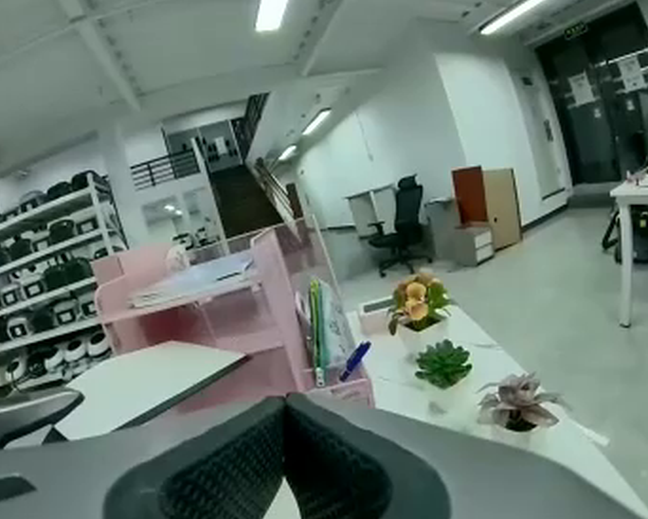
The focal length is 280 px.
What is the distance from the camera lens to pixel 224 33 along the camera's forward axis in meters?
2.177

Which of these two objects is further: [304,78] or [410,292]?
[304,78]

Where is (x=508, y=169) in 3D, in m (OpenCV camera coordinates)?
(2.228, -1.052, 3.086)

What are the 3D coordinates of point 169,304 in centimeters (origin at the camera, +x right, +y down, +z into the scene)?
(-20.0, 6.0, 33.8)

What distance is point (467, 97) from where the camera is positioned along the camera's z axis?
301.5cm

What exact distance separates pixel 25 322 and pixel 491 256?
17.230 ft

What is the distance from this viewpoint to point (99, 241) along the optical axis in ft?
7.976

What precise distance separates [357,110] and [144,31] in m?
3.277

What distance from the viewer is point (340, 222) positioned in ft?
17.859

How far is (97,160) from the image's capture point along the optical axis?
3.061m

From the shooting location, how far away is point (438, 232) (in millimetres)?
3346

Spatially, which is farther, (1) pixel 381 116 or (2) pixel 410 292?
(1) pixel 381 116

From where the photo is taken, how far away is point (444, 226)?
3280 mm

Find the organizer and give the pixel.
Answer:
(237, 304)

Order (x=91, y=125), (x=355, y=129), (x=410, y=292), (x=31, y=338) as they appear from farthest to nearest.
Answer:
1. (x=355, y=129)
2. (x=91, y=125)
3. (x=31, y=338)
4. (x=410, y=292)

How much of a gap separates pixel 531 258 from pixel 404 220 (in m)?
1.483

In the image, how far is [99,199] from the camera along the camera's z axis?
235.9cm

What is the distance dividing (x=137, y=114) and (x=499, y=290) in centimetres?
411.9
